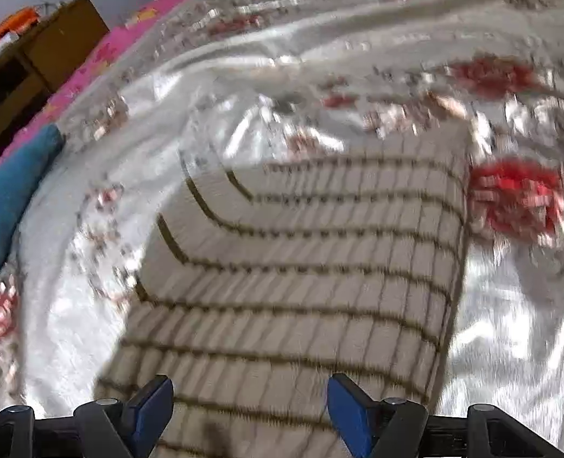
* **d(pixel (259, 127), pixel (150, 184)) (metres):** 0.118
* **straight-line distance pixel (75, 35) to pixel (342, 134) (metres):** 1.328
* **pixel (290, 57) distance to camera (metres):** 0.470
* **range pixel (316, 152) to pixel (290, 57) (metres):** 0.204
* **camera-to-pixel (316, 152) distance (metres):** 0.331
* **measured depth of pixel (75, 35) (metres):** 1.205
